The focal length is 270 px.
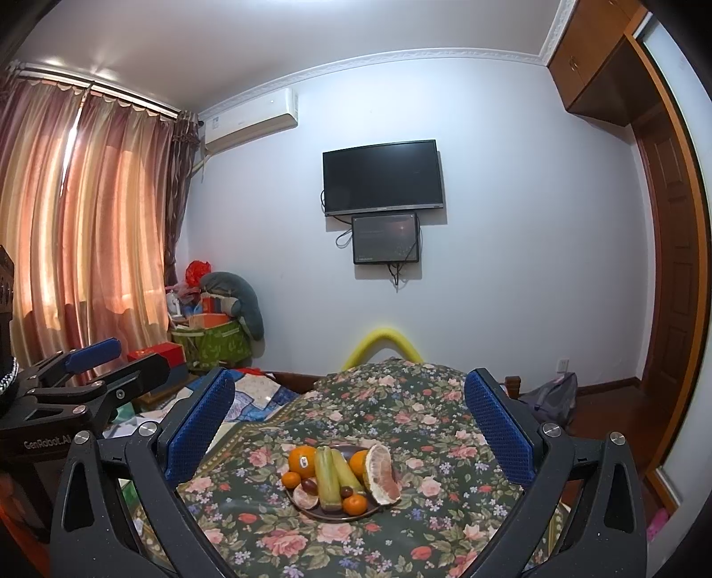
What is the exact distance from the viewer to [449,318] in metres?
1.602

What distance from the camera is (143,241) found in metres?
1.562

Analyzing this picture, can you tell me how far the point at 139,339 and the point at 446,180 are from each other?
2.233 metres

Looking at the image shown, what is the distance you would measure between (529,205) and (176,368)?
85.38 inches

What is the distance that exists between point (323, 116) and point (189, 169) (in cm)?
126.7

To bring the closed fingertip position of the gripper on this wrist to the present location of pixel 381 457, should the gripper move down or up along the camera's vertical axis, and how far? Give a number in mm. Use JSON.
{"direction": "down", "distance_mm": 240}

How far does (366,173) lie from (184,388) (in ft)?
5.019

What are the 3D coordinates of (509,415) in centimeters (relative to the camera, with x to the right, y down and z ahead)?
(5.3, 4.0, 7.3)

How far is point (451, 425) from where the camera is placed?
57.9 centimetres

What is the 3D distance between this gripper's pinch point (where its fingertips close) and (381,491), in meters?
0.352

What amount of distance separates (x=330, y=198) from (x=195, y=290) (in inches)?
48.18

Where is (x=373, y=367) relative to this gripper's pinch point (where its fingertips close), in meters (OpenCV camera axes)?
(0.087, 0.215, 0.803)

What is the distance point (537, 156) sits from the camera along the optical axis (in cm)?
129.7

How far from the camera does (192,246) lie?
2102mm

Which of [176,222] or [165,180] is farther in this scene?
[176,222]

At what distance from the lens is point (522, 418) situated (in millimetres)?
69

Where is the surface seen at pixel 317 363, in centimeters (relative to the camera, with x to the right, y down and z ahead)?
(-21.5, 47.9, 188.0)

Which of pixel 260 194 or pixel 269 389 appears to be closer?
pixel 269 389

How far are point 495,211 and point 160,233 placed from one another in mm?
2360

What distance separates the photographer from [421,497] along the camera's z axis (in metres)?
0.356

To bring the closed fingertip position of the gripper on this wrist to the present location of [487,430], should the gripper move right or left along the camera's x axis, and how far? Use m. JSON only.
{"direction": "right", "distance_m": 0.051}

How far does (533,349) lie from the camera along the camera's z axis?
1461 mm

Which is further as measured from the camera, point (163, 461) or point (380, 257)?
point (380, 257)

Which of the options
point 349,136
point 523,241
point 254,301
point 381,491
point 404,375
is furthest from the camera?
point 254,301

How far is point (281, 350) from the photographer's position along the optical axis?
6.405 feet

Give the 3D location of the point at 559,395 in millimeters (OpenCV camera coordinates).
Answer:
(1198, 571, 1136)

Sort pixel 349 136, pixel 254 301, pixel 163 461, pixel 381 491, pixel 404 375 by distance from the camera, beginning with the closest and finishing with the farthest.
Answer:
1. pixel 163 461
2. pixel 381 491
3. pixel 404 375
4. pixel 349 136
5. pixel 254 301
